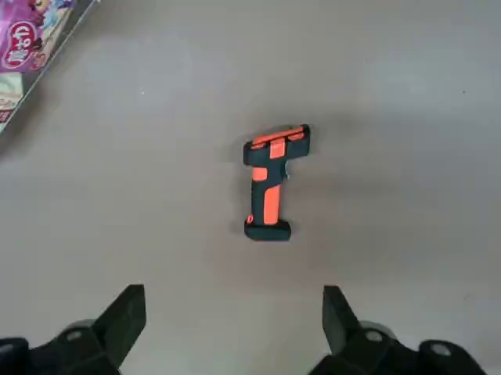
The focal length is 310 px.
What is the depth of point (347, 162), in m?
0.511
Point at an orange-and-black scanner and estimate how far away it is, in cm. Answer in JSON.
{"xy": [267, 152], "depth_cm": 44.7}
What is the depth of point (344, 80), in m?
0.471
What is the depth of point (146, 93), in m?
0.471
